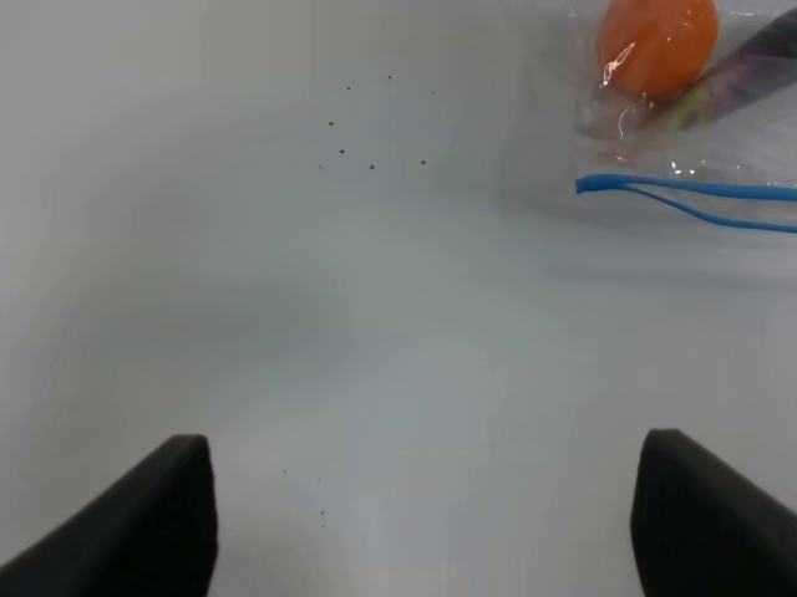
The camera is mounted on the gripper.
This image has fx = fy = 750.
If the camera swivels sideways, in which direction, left or right, is the blue strip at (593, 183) lost before it is ever centred?
left

Which half of the picture would contain the orange at (654, 42), left or right, after a flip that keeps the left and right edges where they are?
right

Would the blue strip get closer to the centre if the camera's view shifted right?
yes

If the gripper moved sideways into the orange at (654, 42), which side of the gripper, left or right, would lead into the contact, as the camera sees it?
right

